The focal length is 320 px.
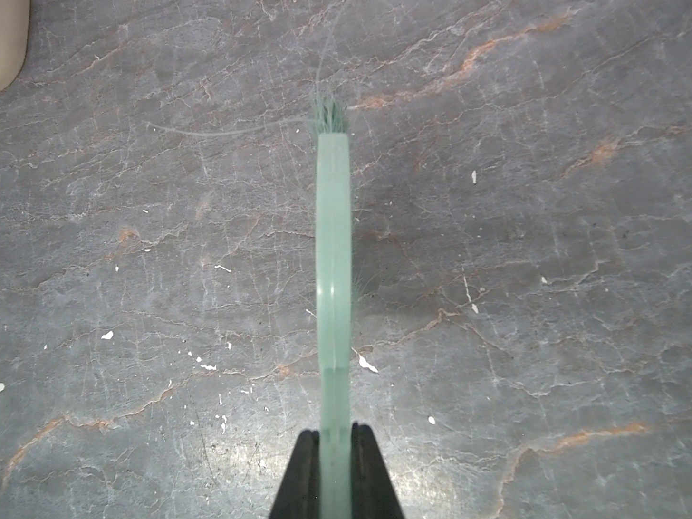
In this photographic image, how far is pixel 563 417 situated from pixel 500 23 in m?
0.27

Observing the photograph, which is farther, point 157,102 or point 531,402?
point 157,102

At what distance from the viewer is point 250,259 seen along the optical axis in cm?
25.5

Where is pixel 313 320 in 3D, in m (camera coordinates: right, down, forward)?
(-0.025, 0.043, 0.240)

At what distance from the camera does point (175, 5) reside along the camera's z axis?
0.30 m

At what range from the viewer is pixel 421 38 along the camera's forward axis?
259 mm

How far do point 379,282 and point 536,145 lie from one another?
0.476 ft

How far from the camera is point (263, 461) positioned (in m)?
0.23

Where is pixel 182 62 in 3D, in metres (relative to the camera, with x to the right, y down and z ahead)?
(-0.152, -0.171, 0.291)

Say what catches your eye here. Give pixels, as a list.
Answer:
- mint-green brush (334,254)

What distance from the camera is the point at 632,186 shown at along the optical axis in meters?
0.22

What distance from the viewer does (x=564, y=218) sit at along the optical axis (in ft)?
0.74

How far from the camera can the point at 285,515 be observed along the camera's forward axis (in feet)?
0.20

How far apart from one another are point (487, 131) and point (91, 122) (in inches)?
14.03

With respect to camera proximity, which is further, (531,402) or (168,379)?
(168,379)

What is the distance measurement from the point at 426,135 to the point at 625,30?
0.15 m

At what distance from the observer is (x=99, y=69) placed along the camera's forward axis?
0.30 metres
